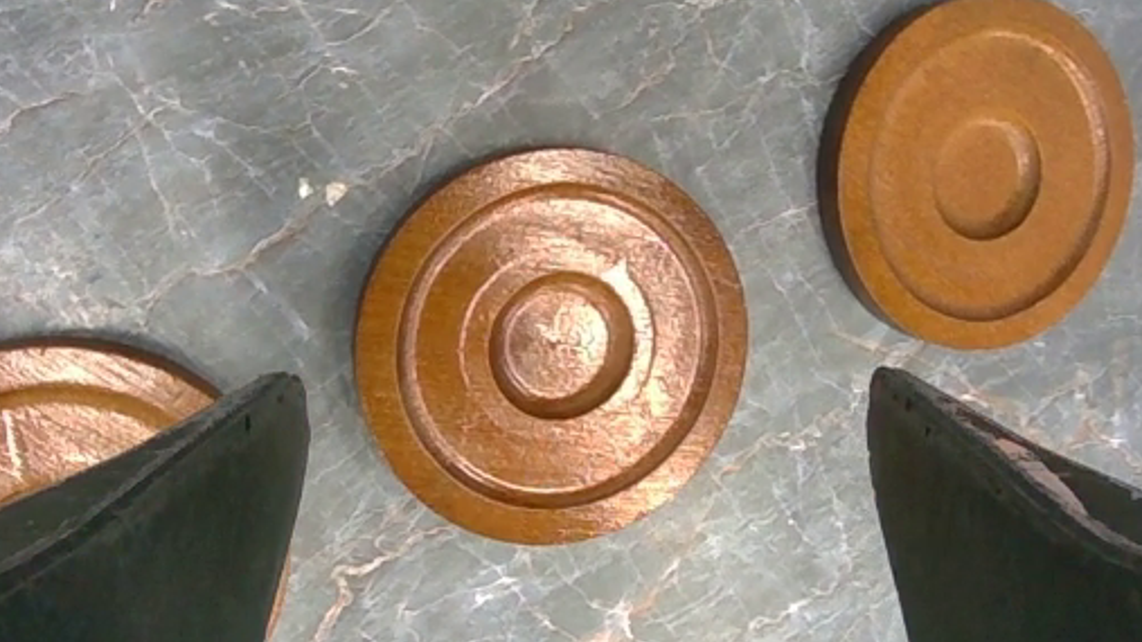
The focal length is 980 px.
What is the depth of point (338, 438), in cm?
25.9
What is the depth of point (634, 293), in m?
0.27
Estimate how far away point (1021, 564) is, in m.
0.10
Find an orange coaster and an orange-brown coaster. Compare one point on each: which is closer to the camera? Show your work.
Orange coaster: at (19, 415), depth ≈ 22.8 cm
Orange-brown coaster: at (548, 336), depth ≈ 26.6 cm
Comparison: 22.8 < 26.6
Answer: orange coaster
